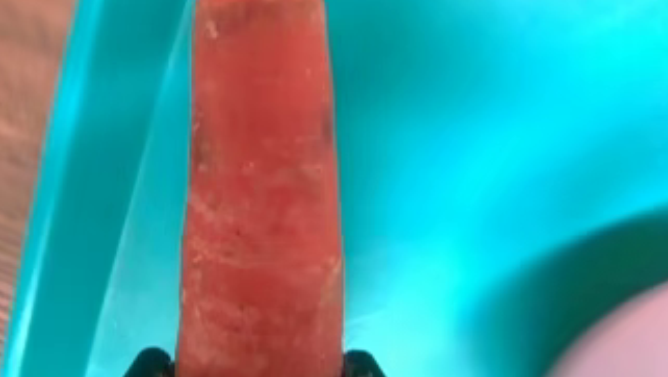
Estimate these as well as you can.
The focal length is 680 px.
> Next, the distance between the spot at pixel (309, 1) and the spot at pixel (458, 221). Use centimetres.
About 7 cm apart.
> Need depth of the spot at pixel (309, 1) from the camera. Use centimetres.
I'd estimate 9 cm.
> Estimate the real-world distance between the spot at pixel (356, 42) and the spot at pixel (548, 98). Use centimetres.
I get 4 cm.
> distance from camera to the spot at pixel (458, 221)? Use centimetres.
Roughly 14 cm from the viewpoint.
> The spot at pixel (465, 138) is less than 20 cm from camera, true?
Yes
> Find the real distance, not the image one, between the spot at pixel (465, 138) and the spot at pixel (42, 44). Use centimetres.
Looks like 9 cm.
